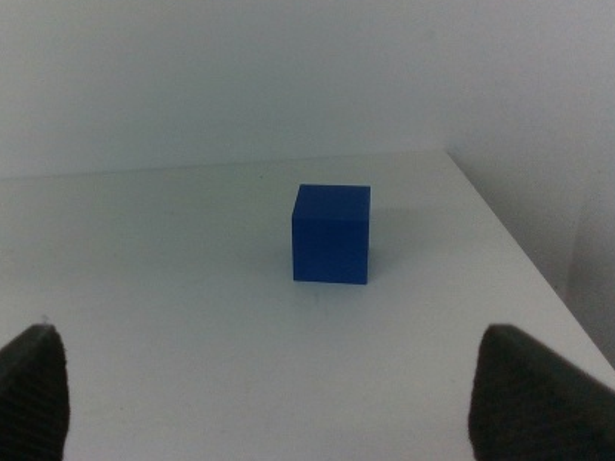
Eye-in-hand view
[request] How far are the tips of the gripper jaws from the blue cube?
[reply] 33.6 centimetres
